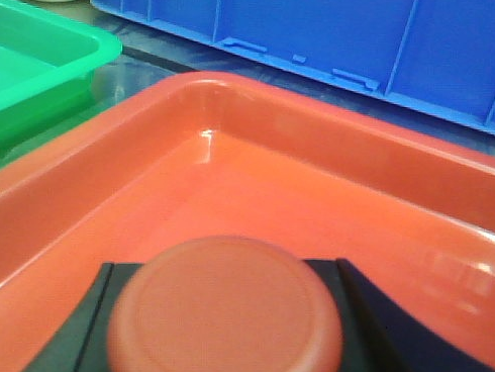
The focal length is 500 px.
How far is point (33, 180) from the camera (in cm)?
20.3
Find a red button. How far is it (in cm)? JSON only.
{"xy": [225, 329], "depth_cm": 8.4}
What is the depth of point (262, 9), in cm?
36.1
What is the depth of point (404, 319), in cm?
9.4
